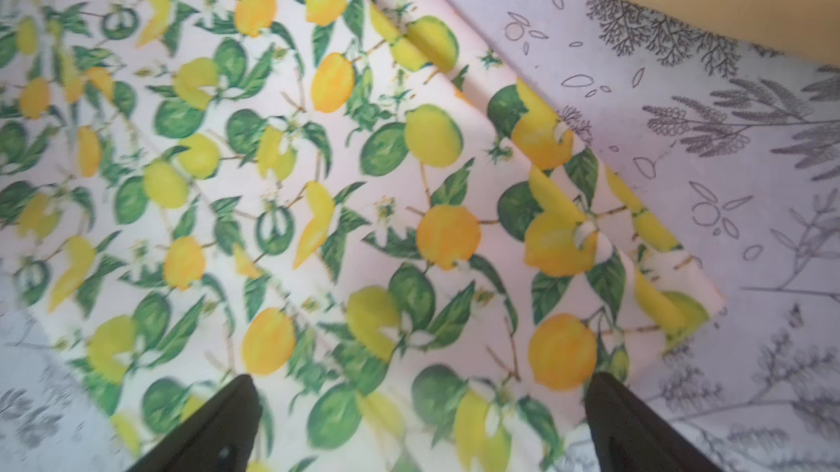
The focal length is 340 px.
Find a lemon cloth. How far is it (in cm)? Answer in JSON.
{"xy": [241, 192], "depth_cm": 15.5}
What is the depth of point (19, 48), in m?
0.200
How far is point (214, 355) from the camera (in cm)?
14.5
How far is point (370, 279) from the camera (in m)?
0.134
